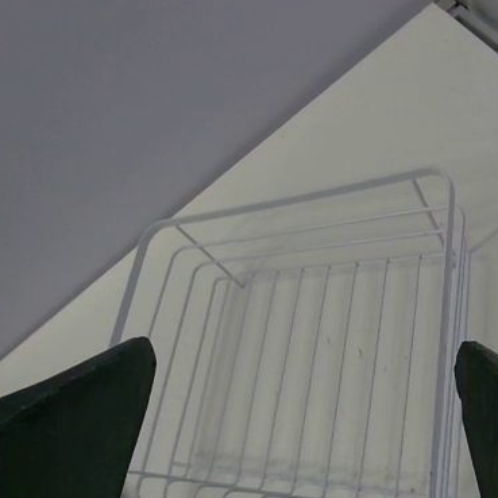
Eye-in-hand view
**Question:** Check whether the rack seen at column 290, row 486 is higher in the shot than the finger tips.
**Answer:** no

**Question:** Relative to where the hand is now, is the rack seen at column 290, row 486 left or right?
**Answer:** left

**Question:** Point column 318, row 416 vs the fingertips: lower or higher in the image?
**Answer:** lower

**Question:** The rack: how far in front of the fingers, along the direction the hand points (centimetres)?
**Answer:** 7.5

